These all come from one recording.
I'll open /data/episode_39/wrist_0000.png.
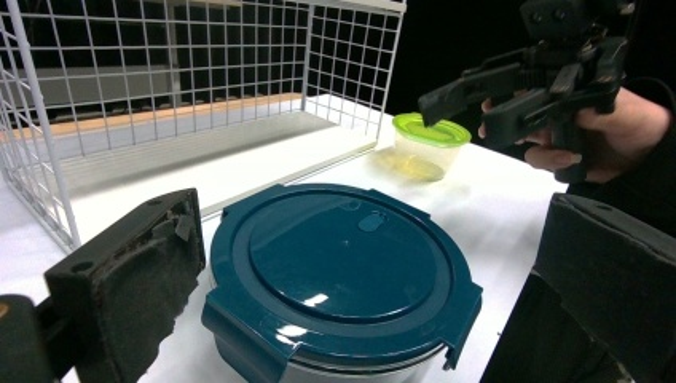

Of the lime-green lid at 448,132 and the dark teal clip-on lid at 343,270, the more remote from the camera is the lime-green lid.
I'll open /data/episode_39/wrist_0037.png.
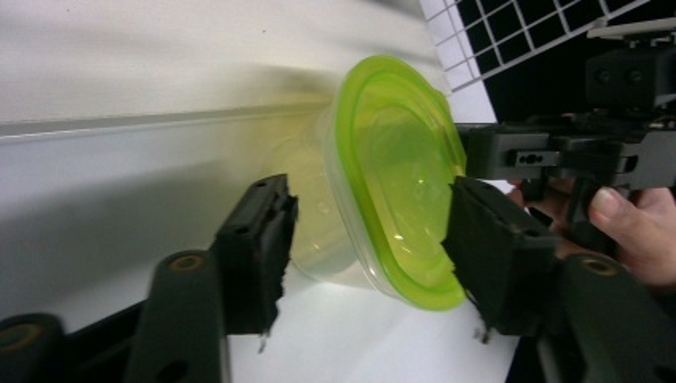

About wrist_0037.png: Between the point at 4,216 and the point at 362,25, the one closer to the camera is the point at 4,216.
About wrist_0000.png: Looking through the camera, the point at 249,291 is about 162mm away.
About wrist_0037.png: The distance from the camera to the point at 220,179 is 143mm.
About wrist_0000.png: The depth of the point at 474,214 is 401mm.
